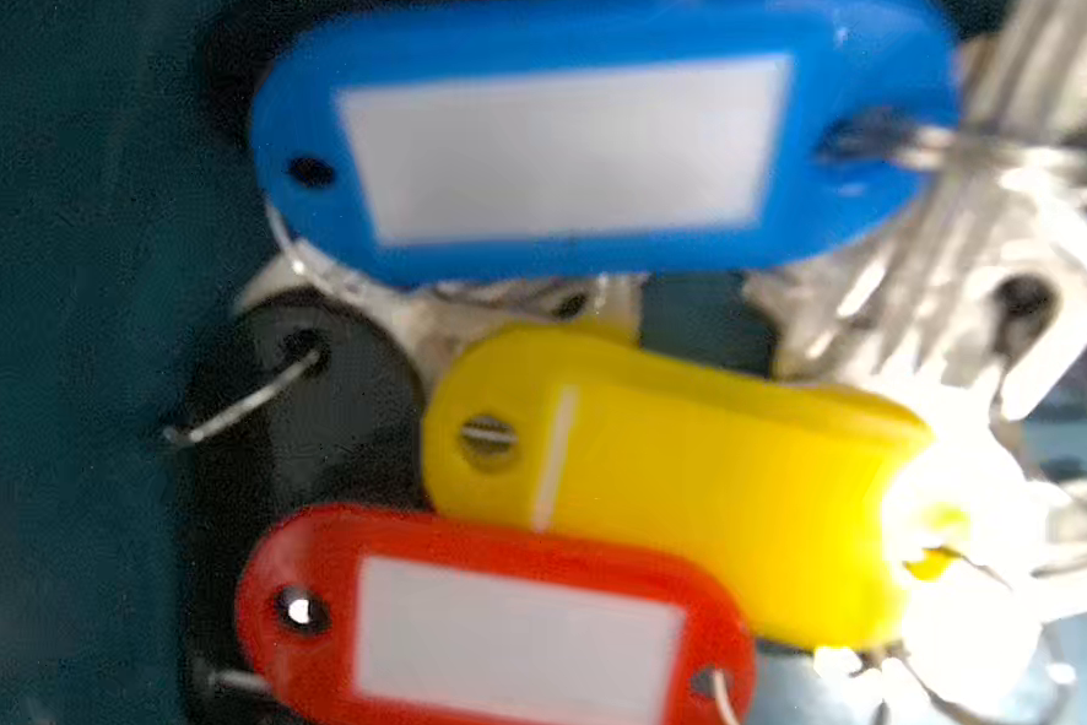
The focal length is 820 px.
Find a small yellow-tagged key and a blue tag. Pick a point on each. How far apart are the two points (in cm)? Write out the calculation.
Small yellow-tagged key: at (585, 438), depth ~ 6.8 cm
Blue tag: at (577, 131), depth ~ 5.7 cm
Offset in the image plane ~ 2.0 cm
Depth offset = 6.8 - 5.7 = 1.1 cm
Distance = sqrt(offset in the image plane**2 + depth offset**2) = sqrt(2.0**2 + 1.1**2) = 2.3 cm
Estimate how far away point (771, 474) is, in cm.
6.7
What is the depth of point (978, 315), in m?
0.065
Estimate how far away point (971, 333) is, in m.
0.065
